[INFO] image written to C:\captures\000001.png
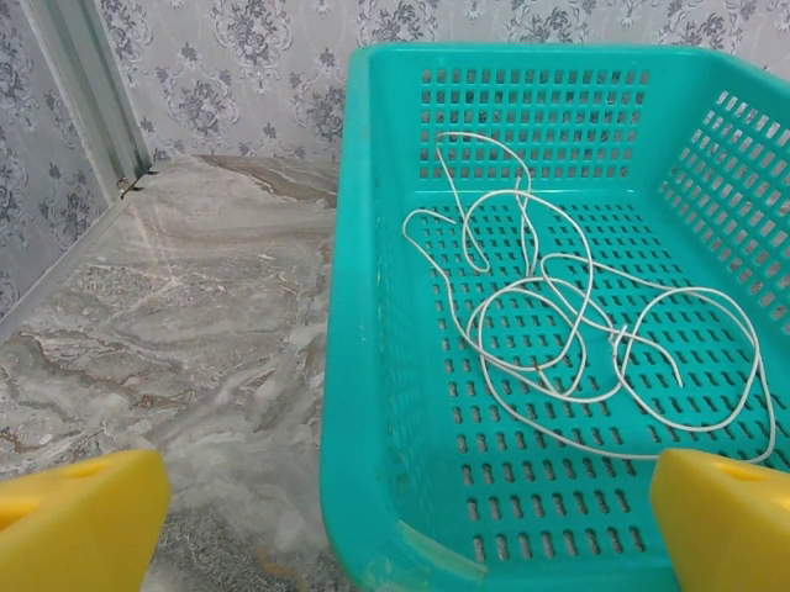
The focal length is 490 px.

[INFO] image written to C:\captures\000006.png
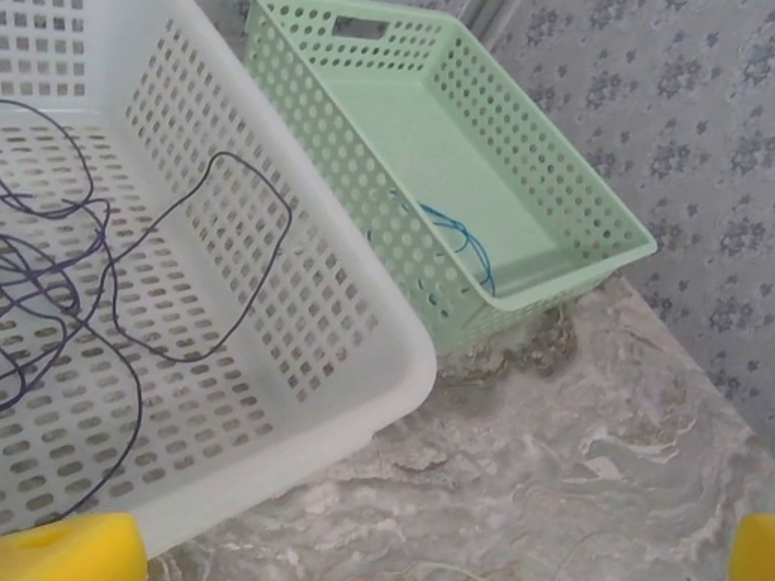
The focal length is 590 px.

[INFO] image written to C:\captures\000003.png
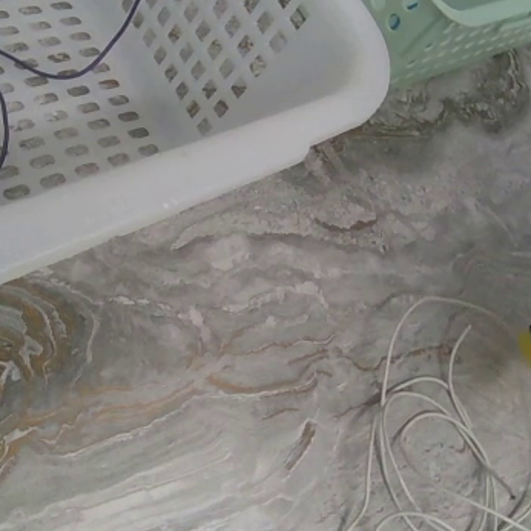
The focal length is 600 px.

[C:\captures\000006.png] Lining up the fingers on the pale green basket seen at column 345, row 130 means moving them 0.065 m to the left and 0.016 m up.
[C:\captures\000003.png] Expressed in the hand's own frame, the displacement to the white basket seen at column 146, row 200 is 0.031 m to the left, 0.020 m up and 0.075 m forward.
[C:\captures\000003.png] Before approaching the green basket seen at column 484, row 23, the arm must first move 0.107 m to the right and 0.050 m up.
